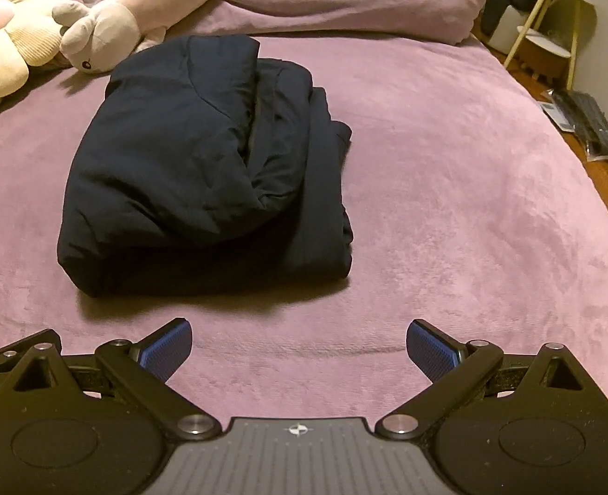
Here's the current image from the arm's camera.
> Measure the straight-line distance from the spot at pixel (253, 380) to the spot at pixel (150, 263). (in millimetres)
They're about 138 millimetres apart.
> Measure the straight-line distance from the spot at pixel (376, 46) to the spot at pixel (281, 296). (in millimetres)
They're about 568 millimetres apart.
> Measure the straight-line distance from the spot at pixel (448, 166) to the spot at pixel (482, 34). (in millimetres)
They're about 2290 millimetres apart.
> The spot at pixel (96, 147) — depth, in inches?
11.7 inches, roughly.
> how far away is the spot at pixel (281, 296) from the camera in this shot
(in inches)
I'd estimate 12.2 inches.
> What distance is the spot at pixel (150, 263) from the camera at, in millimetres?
About 293 millimetres from the camera.
